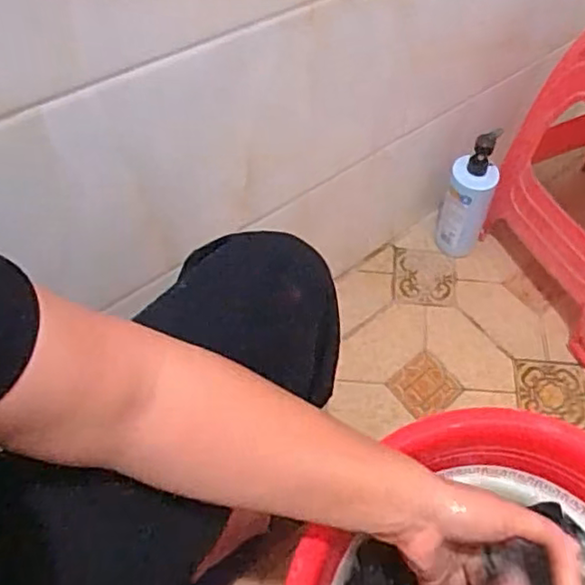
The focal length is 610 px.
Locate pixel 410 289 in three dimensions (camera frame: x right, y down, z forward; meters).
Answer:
(0.217, -0.007, 1.088)

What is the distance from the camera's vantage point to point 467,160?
0.953m

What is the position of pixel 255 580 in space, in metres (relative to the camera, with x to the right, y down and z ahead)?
(-0.036, 0.356, 0.866)

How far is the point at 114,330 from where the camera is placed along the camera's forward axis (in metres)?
0.395

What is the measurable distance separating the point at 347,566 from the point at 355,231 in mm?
548

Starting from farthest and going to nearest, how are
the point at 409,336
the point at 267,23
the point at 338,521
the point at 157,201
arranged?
the point at 409,336, the point at 157,201, the point at 267,23, the point at 338,521

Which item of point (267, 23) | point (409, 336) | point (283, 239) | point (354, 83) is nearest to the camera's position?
point (283, 239)

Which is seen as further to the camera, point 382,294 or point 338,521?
point 382,294

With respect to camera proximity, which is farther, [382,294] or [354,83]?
[382,294]

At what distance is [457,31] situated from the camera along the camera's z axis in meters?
0.842

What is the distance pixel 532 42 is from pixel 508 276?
431 millimetres

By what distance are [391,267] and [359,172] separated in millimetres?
248

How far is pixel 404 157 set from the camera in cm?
97.3

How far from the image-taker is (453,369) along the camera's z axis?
101.0 centimetres

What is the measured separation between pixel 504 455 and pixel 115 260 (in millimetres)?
450

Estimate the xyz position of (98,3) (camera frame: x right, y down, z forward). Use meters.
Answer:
(-0.164, -0.248, 0.520)

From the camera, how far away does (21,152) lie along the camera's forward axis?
583 mm

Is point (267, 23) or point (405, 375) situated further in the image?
point (405, 375)

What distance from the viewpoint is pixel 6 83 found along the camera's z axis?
541mm

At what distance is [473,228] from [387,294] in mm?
194

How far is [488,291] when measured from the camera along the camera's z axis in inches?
41.94

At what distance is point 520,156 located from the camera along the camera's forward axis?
0.940 meters

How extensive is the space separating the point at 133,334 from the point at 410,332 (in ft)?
2.303
